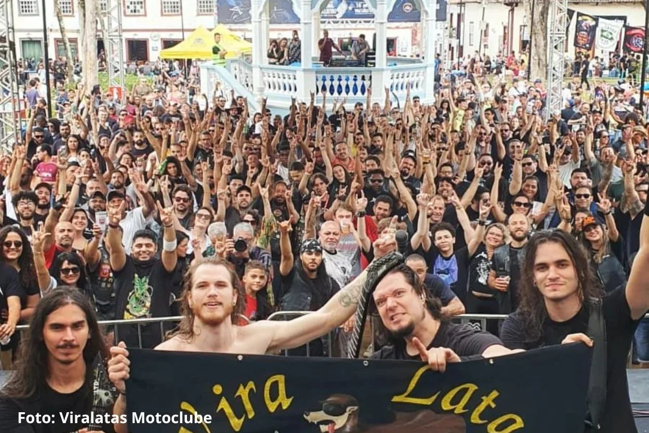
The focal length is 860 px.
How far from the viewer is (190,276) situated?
144 inches

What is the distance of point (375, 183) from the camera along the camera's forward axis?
888 cm

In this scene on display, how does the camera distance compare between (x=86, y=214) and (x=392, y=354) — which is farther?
(x=86, y=214)

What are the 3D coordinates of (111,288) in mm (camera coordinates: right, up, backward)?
(-1454, -492, -5871)

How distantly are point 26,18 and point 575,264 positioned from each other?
52923 millimetres

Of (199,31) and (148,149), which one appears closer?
(148,149)

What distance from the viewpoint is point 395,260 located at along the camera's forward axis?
125 inches

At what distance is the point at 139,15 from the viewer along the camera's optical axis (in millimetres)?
52625

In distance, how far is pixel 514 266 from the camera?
5.70 metres

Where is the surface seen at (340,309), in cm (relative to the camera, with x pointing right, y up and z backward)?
(7, -38, -358)

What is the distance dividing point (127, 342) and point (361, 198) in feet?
9.85

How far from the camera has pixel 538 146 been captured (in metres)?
10.5

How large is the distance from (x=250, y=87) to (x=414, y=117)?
868 centimetres

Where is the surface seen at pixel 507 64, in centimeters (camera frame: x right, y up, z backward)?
(868, 719, -4081)

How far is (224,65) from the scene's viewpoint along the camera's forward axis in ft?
74.9

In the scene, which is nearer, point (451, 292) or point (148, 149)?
point (451, 292)

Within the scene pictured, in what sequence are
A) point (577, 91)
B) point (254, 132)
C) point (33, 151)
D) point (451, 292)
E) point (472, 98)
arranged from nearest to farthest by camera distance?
point (451, 292), point (33, 151), point (254, 132), point (472, 98), point (577, 91)

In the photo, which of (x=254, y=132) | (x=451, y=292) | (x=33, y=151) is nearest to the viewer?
(x=451, y=292)

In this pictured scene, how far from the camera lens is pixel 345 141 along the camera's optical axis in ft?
39.0

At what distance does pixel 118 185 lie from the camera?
8.58 m

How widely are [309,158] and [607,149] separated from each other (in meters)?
3.52

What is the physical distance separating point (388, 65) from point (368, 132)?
9.35 meters

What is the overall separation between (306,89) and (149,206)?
36.4ft
